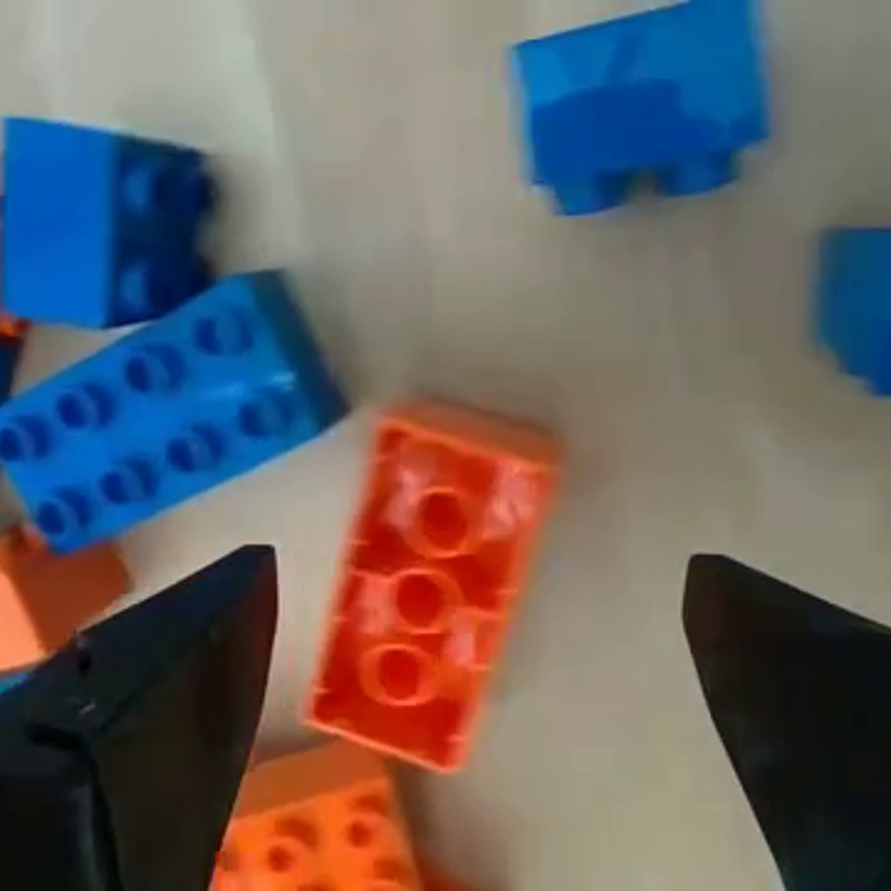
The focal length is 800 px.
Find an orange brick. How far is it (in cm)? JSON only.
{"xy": [318, 832], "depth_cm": 16.1}
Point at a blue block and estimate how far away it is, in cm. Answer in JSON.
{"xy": [206, 392], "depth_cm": 14.3}
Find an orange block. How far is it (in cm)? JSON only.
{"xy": [3, 597], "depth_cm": 15.3}
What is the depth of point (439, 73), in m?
0.141
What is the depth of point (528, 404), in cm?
15.4
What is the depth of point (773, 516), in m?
0.151
